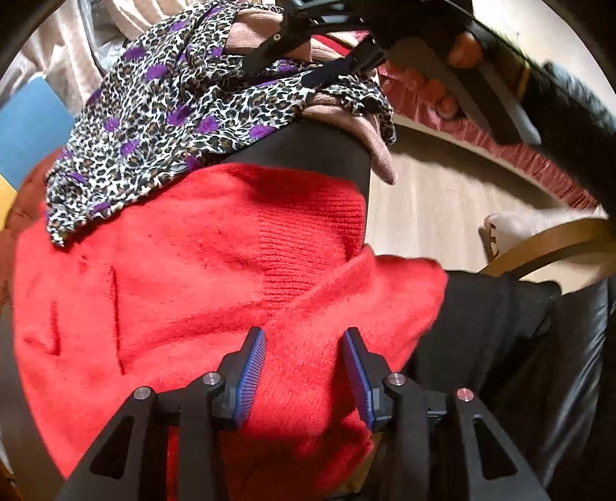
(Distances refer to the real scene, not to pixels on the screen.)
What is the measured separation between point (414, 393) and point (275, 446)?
65 millimetres

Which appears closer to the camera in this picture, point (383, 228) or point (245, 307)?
point (245, 307)

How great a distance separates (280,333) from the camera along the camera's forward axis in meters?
0.10

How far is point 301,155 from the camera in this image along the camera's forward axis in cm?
15.4

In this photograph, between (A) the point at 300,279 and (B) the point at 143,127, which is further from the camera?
(B) the point at 143,127

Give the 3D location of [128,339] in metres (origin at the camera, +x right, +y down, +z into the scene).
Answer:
(-0.093, 0.044, 0.092)

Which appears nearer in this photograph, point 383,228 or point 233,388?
point 233,388

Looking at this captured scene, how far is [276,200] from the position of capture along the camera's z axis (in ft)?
0.44

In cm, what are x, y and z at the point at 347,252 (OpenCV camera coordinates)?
(2.2, 0.1, 13.1)

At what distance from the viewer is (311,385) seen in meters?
0.09

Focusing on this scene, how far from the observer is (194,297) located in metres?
0.11

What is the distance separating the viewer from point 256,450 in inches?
2.95

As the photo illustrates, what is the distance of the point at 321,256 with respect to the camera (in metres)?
0.13

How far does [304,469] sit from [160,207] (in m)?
0.17

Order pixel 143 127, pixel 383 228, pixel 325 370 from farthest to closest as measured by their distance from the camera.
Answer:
pixel 383 228 → pixel 143 127 → pixel 325 370

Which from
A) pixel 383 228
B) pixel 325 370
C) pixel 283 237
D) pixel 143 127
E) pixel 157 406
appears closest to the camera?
pixel 157 406

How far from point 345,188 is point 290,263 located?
0.05m

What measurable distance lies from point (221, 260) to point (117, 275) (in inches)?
2.66

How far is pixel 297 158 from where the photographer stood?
6.00 inches

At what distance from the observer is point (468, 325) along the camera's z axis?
0.593ft

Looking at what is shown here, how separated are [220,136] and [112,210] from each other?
9.4 cm

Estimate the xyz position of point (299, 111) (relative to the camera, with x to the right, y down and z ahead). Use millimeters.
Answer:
(-6, -107, 162)

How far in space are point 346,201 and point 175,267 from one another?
0.10 m
